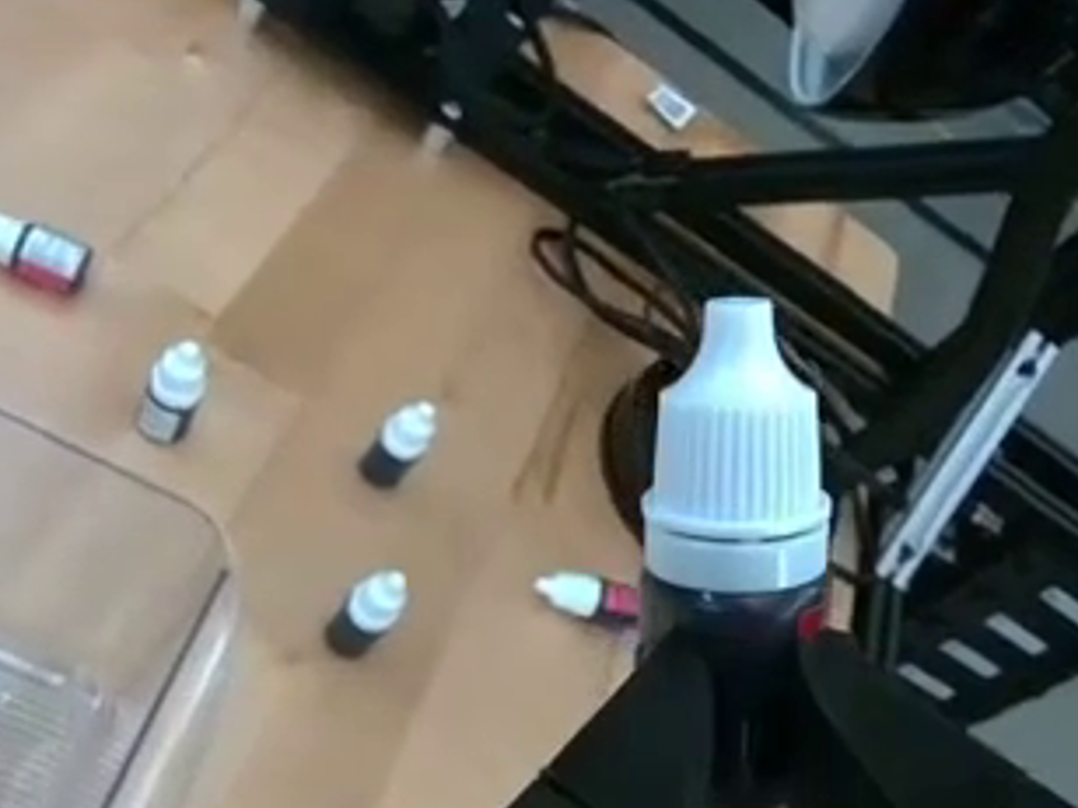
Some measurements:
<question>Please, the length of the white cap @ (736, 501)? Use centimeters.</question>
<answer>Around 2.9 cm.</answer>
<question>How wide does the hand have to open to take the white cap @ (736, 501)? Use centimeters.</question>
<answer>Around 1.6 cm.</answer>
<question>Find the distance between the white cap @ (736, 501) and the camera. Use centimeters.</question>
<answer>Around 10.7 cm.</answer>
